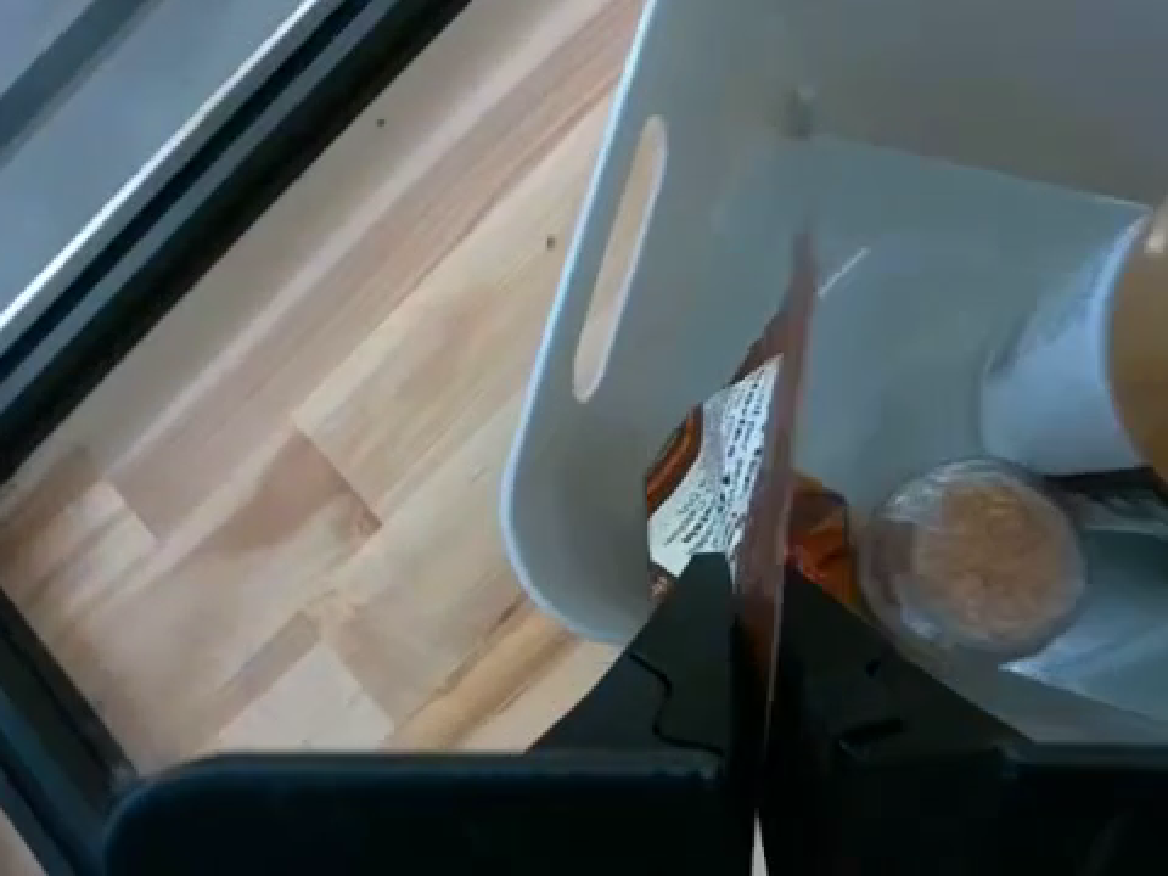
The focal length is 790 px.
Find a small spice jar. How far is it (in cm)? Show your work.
Position in the image: (974, 560)
Endpoints: (865, 560), (1084, 560)
Span in pixels = 1084 − 865 = 219 px
Physical span ≈ 3.6 cm
Distance from the camera = focal length × physical span / span in pixels = 790 × 3.6 / 219 = 13.0 cm
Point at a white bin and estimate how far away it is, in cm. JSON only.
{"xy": [1018, 118], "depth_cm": 20.2}
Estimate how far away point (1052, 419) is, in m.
0.14
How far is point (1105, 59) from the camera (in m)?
0.20
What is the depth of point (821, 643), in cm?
7.6
